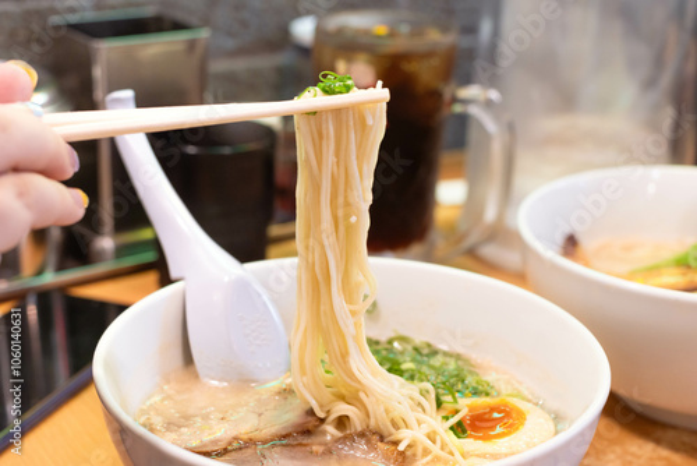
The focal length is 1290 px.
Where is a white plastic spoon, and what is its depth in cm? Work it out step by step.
Pixel: (207, 276)
Edges: (106, 98), (262, 380)
Apparent size = sqrt((262 - 106)^2 + (380 - 98)^2) = 322 px
True size: about 14.9 cm
Distance from the camera = focal length * true size / apparent size = 1290 * 14.9 / 322 = 59.7 cm
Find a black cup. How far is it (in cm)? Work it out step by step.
Pixel: (223, 182)
Edges: (201, 129), (255, 260)
Apparent size = sqrt((255 - 201)^2 + (260 - 129)^2) = 142 px
True size: about 8.1 cm
Distance from the camera = focal length * true size / apparent size = 1290 * 8.1 / 142 = 73.6 cm
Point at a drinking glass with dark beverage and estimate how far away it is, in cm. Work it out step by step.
Pixel: (410, 113)
Edges: (385, 10), (416, 256)
Apparent size = sqrt((416 - 385)^2 + (256 - 10)^2) = 248 px
True size: about 14.3 cm
Distance from the camera = focal length * true size / apparent size = 1290 * 14.3 / 248 = 74.4 cm
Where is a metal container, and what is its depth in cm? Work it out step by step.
Pixel: (152, 81)
Edges: (102, 260), (138, 9)
Apparent size = sqrt((138 - 102)^2 + (260 - 9)^2) = 254 px
True size: about 15.0 cm
Distance from the camera = focal length * true size / apparent size = 1290 * 15.0 / 254 = 76.2 cm
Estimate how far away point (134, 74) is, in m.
0.743
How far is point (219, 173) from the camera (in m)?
0.726
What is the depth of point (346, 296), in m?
0.565
